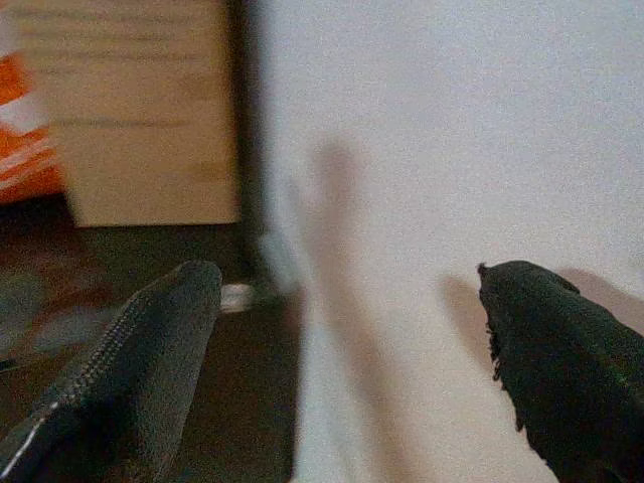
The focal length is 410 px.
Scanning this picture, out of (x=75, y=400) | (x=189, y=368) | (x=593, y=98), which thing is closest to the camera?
(x=75, y=400)

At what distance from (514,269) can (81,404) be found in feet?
0.28

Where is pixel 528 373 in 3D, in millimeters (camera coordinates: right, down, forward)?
(42, 28, 82)

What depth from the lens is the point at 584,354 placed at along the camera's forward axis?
0.07 m

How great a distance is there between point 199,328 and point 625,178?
11.1 centimetres

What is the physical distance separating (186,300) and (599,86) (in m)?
0.12

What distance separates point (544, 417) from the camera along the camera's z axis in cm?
7.7

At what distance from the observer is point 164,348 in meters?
0.07

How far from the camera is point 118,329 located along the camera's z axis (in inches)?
2.62

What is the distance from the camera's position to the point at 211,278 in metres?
0.10

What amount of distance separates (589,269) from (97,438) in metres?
0.13

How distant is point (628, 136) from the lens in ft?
0.34

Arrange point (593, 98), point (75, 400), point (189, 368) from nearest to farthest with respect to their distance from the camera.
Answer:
point (75, 400) → point (189, 368) → point (593, 98)

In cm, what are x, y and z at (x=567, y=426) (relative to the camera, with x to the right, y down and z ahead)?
(4.3, 3.4, 7.2)

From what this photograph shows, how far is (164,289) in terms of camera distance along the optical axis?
78 millimetres

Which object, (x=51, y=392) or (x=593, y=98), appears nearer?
(x=51, y=392)

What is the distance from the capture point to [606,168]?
0.359 feet

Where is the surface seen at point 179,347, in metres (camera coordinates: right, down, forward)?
(-0.026, 0.020, 0.073)

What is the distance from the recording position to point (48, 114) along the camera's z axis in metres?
0.39

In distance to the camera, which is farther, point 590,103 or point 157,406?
point 590,103

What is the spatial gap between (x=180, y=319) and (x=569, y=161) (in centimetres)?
11.5

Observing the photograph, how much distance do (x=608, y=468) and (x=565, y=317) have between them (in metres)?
0.02
